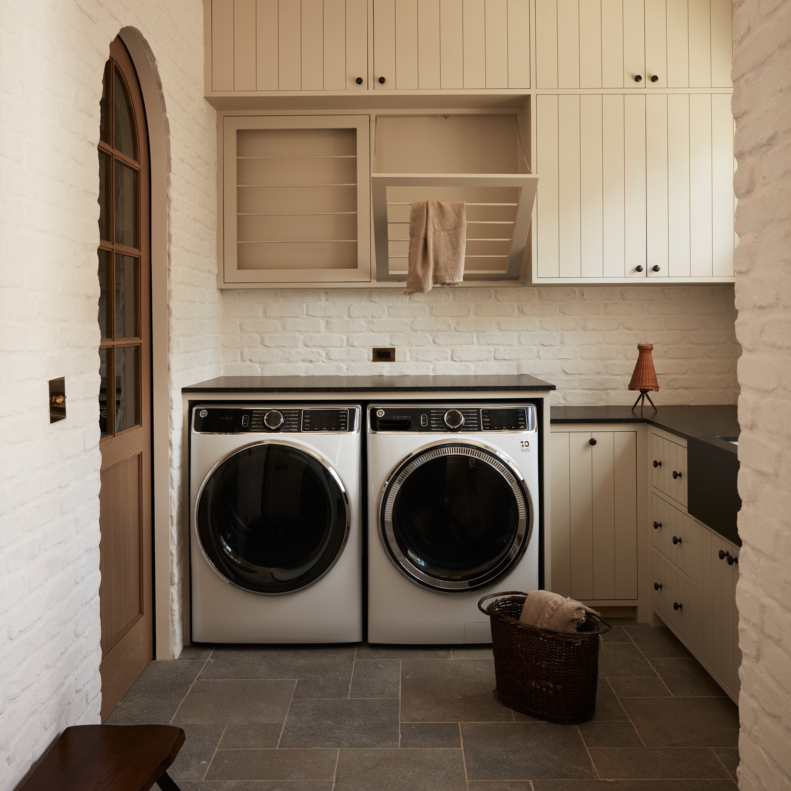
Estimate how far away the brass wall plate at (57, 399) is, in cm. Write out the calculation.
Endpoints: (56, 378), (58, 420)
Real size ≈ 9.7 cm
Apparent size = √((58 - 56)² + (420 - 378)²) = 42 px
Focal length ≈ 700 px
Depth = focal length × real size / apparent size = 700 × 9.7 / 42 = 161.7 cm
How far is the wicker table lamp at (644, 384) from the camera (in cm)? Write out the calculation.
Endpoints: (645, 344), (656, 412)
Real size ≈ 29.5 cm
Apparent size = √((656 - 645)² + (412 - 344)²) = 69 px
Depth = focal length × real size / apparent size = 700 × 29.5 / 69 = 299.3 cm
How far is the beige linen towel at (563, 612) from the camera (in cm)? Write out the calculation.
Endpoints: (528, 593), (598, 616)
Real size ≈ 22.4 cm
Apparent size = √((598 - 528)² + (616 - 593)²) = 74 px
Depth = focal length × real size / apparent size = 700 × 22.4 / 74 = 211.9 cm
